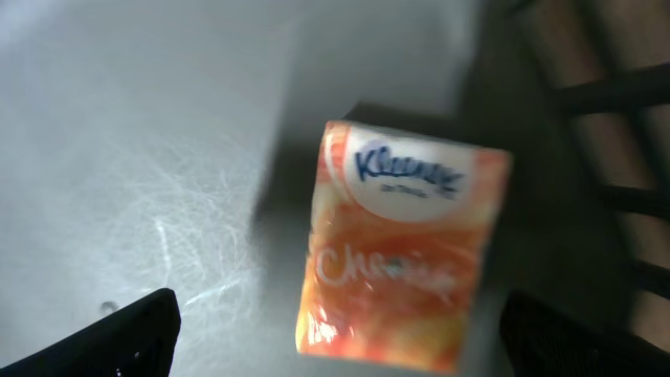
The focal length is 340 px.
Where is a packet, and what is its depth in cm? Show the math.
Pixel: (408, 189)
Opposite edges: (310, 235), (478, 266)
Size in pixels = sqrt((478 - 310)^2 + (266 - 235)^2) = 171 px
Physical size ≈ 5.1 cm
Distance from the camera = focal length * physical size / size in pixels = 340 * 5.1 / 171 = 10.1 cm
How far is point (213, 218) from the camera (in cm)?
12.9
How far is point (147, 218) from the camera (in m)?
0.130
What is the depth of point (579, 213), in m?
0.129
